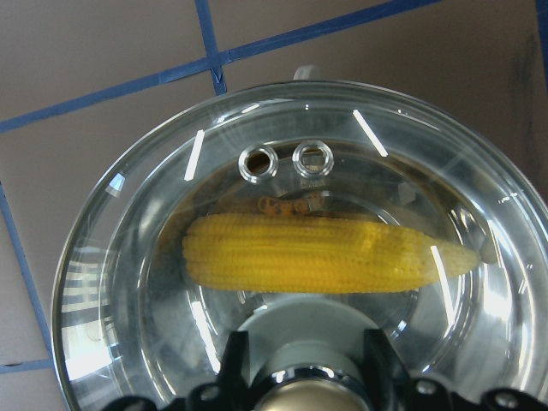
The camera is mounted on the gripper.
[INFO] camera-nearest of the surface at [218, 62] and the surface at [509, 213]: the surface at [509, 213]
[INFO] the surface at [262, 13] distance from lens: 12 inches
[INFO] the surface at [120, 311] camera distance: 9 inches
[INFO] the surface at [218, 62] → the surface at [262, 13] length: 2 inches
